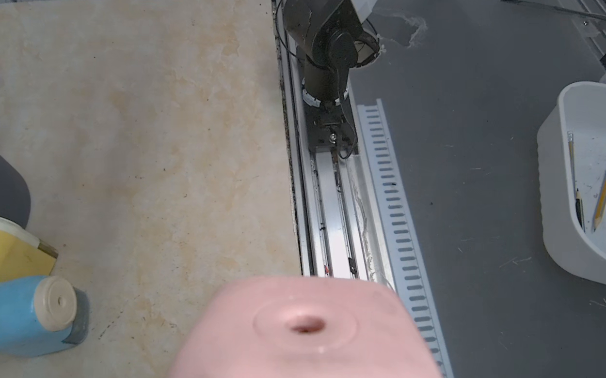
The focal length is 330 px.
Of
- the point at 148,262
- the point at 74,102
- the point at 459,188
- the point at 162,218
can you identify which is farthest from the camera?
the point at 74,102

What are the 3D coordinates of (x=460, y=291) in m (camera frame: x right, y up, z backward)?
(0.178, -0.109, -0.367)

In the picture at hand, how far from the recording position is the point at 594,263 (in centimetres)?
34.0

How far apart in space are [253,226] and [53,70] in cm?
41.8

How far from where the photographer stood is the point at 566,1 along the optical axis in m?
0.638

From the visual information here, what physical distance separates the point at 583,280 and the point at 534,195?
0.108 meters

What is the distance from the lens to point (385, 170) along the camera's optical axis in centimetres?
44.4

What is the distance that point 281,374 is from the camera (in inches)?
2.26

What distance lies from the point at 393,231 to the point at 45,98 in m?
0.537

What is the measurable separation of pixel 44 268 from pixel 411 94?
527 millimetres

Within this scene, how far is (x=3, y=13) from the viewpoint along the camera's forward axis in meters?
0.581

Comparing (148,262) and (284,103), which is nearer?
(148,262)

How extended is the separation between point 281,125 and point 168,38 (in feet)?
0.856

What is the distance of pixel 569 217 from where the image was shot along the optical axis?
0.352m

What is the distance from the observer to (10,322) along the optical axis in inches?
10.24

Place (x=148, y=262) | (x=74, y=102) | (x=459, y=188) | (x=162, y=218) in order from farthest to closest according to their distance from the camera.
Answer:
(x=74, y=102) → (x=459, y=188) → (x=162, y=218) → (x=148, y=262)

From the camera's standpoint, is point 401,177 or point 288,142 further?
point 288,142

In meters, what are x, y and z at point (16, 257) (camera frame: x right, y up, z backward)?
(-0.288, -0.065, -0.312)

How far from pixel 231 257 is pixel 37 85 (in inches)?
16.38

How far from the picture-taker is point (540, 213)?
0.419 meters

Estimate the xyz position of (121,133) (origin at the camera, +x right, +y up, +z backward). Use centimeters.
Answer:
(-25.7, 7.2, -46.1)

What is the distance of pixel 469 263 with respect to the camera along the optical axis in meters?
0.383

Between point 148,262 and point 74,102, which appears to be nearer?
point 148,262
